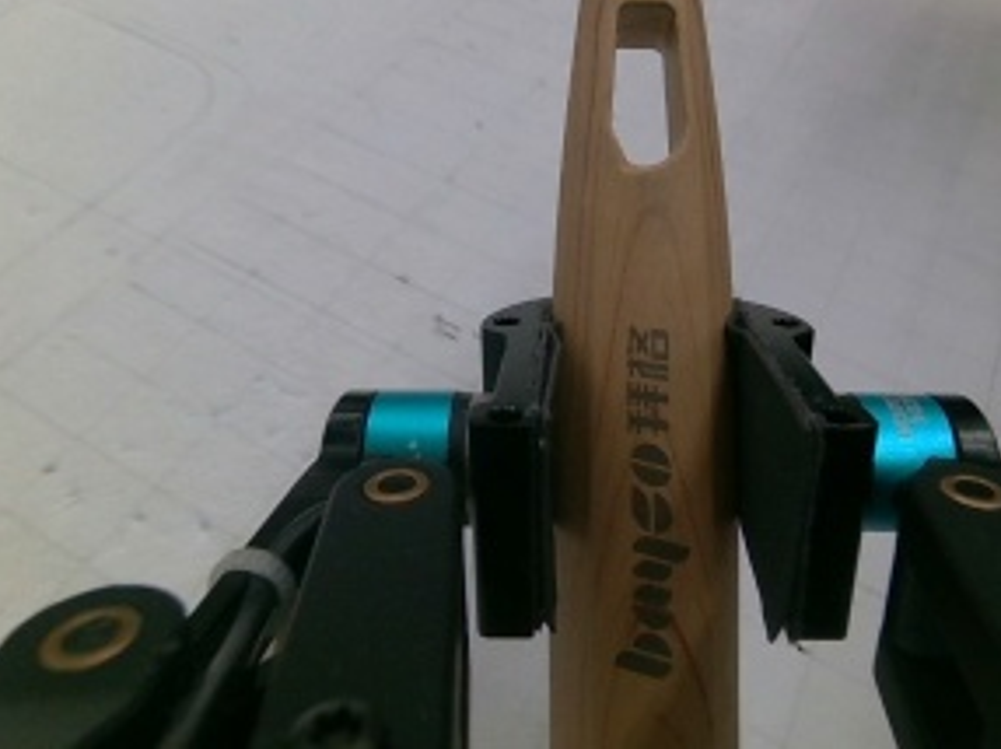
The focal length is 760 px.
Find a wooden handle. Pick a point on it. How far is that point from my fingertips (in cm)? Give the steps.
Where the fingertips would meet: at (631, 378), depth ≈ 11.4 cm
Wooden handle: at (642, 299), depth ≈ 8.2 cm
Ahead = object depth − fingertip depth = 8.2 − 11.4 = -3.2 cm
Right of the fingertips ≈ -0.2 cm
Down from the fingertips ≈ -1.1 cm
Distance = √(ahead² + right² + down²) = √((-3.2)² + (-0.2)² + (-1.1)²) = 3.4 cm
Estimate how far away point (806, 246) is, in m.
0.234
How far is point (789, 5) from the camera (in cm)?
31.9
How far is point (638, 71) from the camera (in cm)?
28.0
